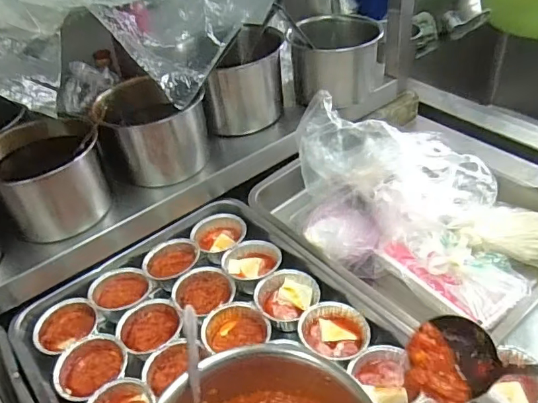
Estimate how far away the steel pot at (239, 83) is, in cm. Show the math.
Edges: (245, 25), (245, 135)
Real size: about 17.8 cm
Size in the image = 135 - 25 = 110 px
Focal length: about 480 px
Depth = focal length * real size / size in the image = 480 * 17.8 / 110 = 77.7 cm
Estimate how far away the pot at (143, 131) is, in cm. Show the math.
Edges: (92, 118), (206, 118)
Real size: about 16.8 cm
Size in the image = 206 - 92 = 114 px
Depth = focal length * real size / size in the image = 480 * 16.8 / 114 = 70.7 cm
